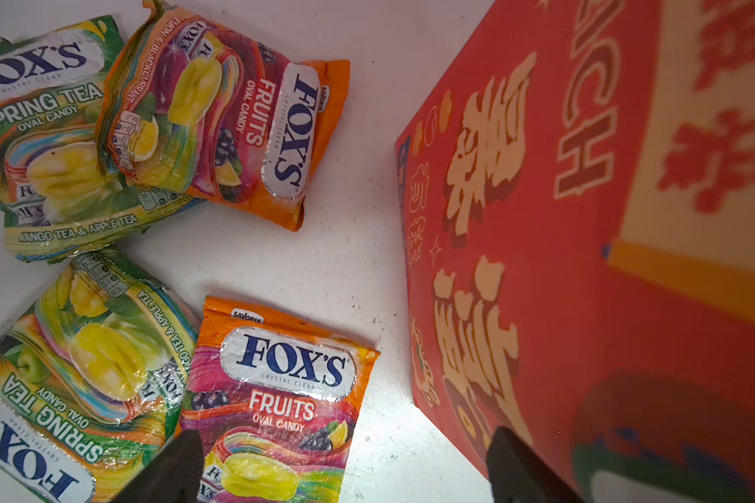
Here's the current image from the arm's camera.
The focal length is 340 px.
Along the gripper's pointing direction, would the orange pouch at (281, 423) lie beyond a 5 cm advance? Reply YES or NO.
YES
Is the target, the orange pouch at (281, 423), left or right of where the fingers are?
Left.
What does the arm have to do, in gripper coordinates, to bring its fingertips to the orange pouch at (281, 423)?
3.7 cm left; 10.7 cm down; 9.7 cm forward.
